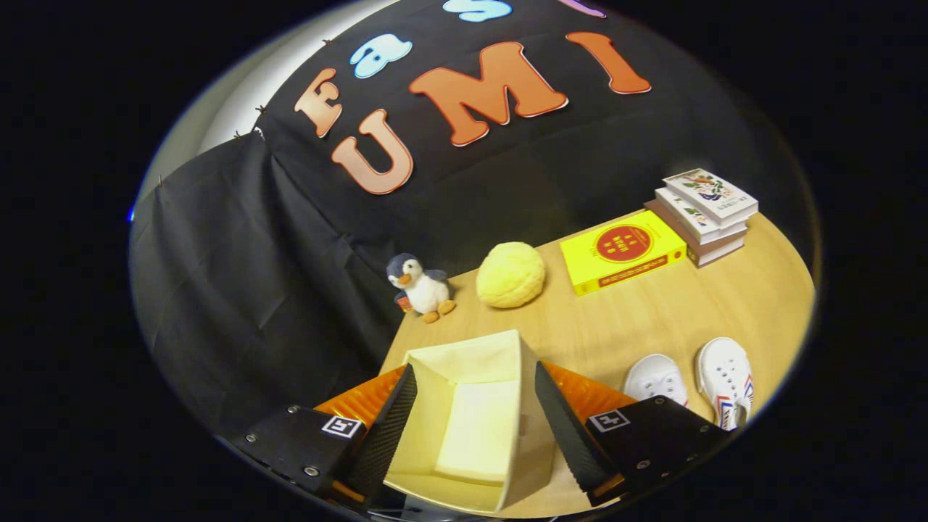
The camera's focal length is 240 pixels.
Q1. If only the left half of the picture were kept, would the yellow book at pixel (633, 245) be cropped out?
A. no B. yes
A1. B

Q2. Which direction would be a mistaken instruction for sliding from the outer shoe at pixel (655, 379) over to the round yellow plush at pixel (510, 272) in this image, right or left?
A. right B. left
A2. A

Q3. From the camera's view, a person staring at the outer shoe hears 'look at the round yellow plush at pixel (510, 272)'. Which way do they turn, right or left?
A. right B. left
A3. B

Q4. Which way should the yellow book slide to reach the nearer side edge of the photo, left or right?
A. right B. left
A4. A

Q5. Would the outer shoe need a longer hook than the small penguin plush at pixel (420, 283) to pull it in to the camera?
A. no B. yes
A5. A

